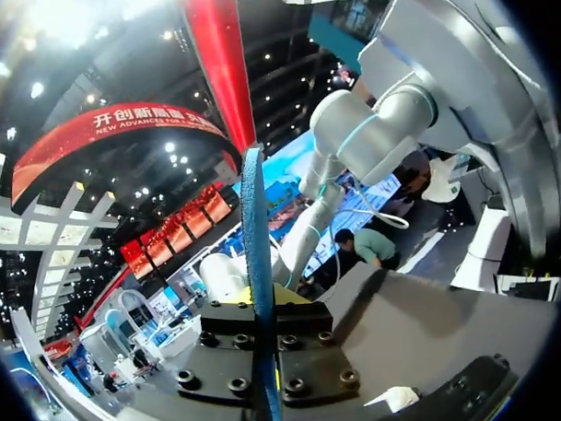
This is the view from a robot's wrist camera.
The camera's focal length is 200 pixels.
What's the z-distance of point (x=233, y=97) from the camera? (Unit: m)
Answer:
4.43m.
Out of the insole at (x=256, y=259) and point (x=363, y=278), which one is the farther away?
Answer:
Point (x=363, y=278).
What is the direct line distance between the insole at (x=256, y=259) and point (x=363, y=278)? (Unit: m)
Answer:
0.84m.
Where along the depth axis is point (x=113, y=180), counting from the camera? (Unit: m)
Answer:
4.08m.
Would you say point (x=375, y=171) lies more than 0.7m from where the camera is?
Answer:
No.
